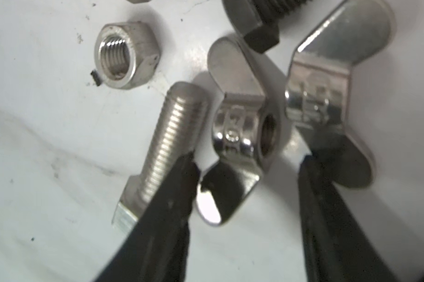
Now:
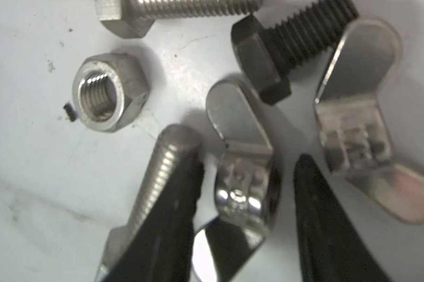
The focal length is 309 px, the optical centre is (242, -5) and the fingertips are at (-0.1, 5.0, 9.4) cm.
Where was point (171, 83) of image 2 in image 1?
[179, 45]
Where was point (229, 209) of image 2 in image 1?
[226, 152]
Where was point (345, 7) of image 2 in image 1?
out of view
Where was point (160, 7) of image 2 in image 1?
out of view
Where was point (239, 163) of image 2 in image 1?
[235, 109]
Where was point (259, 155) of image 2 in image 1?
[253, 102]
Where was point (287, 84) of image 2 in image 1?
[274, 33]
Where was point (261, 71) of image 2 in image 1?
[245, 17]
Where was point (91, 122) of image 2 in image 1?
[110, 81]
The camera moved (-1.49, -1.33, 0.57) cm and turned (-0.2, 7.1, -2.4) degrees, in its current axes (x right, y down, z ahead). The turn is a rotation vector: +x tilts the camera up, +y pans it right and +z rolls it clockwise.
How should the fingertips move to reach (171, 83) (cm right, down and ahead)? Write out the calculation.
Match in image 1: (179, 45)
Lens distortion: small
With the camera's turn undone = (179, 45) rotated by (0.2, -7.1, 2.4) degrees = (136, 42)
Shift in y = 42 - 83 = -41 px
Pixels from centre = 42 - (-5) = 47 px
Depth = (focal length * move down - pixels from centre * move ahead) / shift = (309 * (-1.33) - 47 * 0.57) / (-41) = (-410.97 - 26.79) / (-41) = -437.76 / (-41) = 10.7 cm
Right of the camera: about -2.5 cm
Down from the camera: about 2.8 cm
Offset = (right, down, depth) - fingertips = (-2.5, 2.8, 10.7) - (-0.1, 5.0, 9.4) = (-2.4, -2.2, 1.3) cm
Between the fingers? no
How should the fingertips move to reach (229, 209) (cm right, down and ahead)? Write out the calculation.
Match in image 1: (226, 152)
Lens distortion: small
With the camera's turn undone = (226, 152) rotated by (0.2, -7.1, 2.4) degrees = (181, 151)
Shift in y = 151 - 209 = -58 px
Pixels from centre = 151 - (-5) = 156 px
Depth = (focal length * move down - pixels from centre * move ahead) / shift = (309 * (-1.33) - 156 * 0.57) / (-58) = (-410.97 - 88.92) / (-58) = -499.89 / (-58) = 8.6 cm
Right of the camera: about -0.4 cm
Down from the camera: about 5.6 cm
Offset = (right, down, depth) - fingertips = (-0.4, 5.6, 8.6) - (-0.1, 5.0, 9.4) = (-0.3, 0.6, -0.8) cm
Between the fingers? yes
